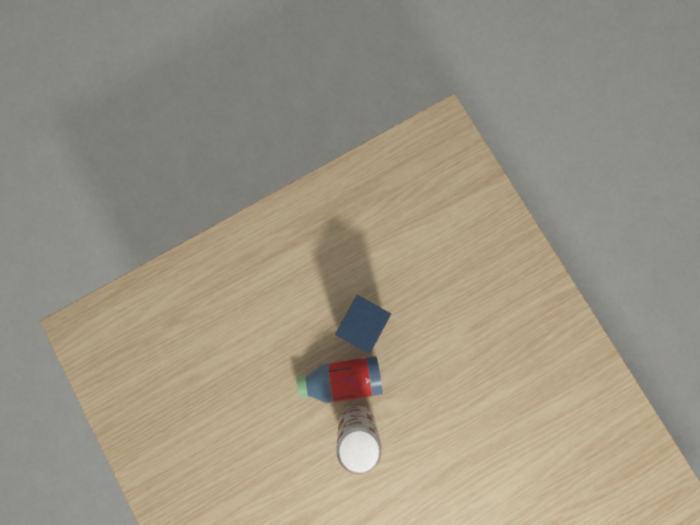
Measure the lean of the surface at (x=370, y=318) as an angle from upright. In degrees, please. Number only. 90
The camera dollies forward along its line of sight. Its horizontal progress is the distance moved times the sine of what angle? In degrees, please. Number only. 7
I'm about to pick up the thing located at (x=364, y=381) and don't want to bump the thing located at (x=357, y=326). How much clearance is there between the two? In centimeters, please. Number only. 1.3
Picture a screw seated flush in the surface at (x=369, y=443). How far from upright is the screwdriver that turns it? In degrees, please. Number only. 1
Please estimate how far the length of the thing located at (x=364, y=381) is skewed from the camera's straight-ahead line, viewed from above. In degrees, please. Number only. 79
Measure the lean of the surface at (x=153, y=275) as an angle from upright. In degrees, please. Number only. 90
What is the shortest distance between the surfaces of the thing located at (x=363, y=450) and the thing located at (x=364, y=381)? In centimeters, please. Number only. 1.2
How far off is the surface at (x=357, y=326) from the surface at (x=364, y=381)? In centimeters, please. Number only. 10.6
